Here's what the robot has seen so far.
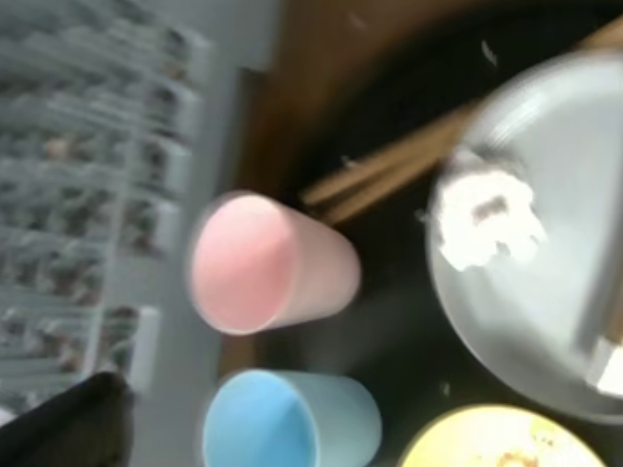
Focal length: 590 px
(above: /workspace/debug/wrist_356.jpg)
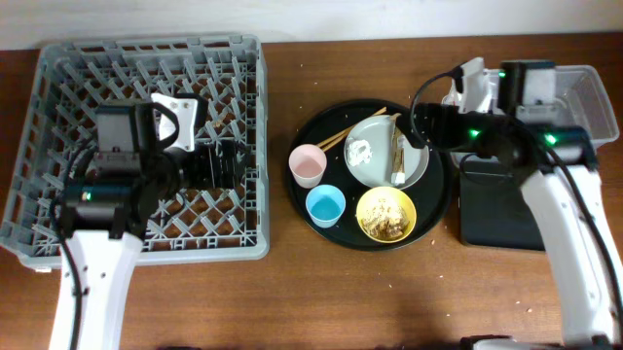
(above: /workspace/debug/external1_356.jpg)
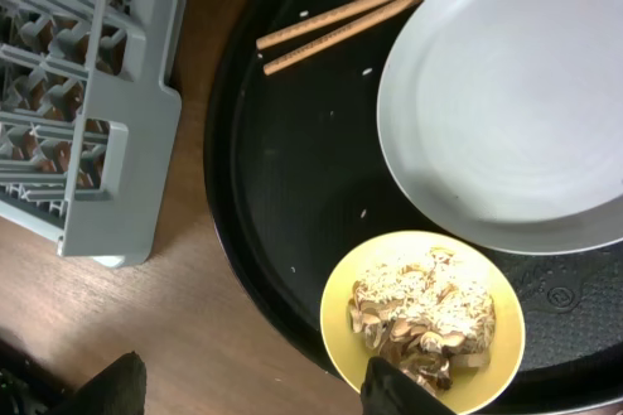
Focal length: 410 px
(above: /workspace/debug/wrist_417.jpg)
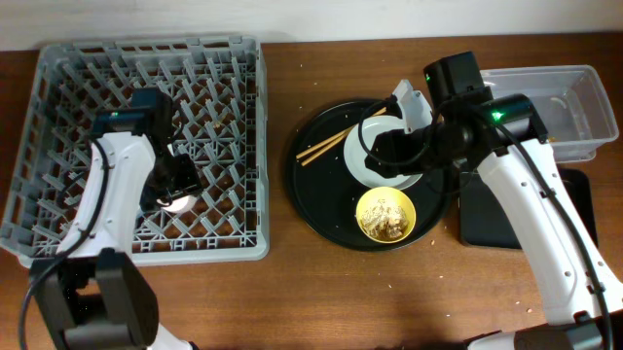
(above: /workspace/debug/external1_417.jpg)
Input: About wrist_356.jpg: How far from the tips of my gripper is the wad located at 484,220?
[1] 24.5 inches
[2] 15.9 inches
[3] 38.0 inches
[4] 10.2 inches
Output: 4
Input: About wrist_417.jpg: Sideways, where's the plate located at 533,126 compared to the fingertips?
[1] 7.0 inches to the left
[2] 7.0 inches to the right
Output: 2
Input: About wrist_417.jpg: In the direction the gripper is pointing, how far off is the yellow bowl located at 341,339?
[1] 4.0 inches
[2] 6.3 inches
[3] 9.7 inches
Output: 2
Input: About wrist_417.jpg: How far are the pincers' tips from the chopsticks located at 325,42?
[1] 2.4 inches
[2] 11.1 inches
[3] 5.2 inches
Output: 2
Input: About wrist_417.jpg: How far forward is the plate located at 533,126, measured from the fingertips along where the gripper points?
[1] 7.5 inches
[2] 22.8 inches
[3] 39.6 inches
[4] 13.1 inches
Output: 1
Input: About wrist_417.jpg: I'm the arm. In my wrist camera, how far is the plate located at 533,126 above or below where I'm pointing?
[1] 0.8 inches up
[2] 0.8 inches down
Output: 1
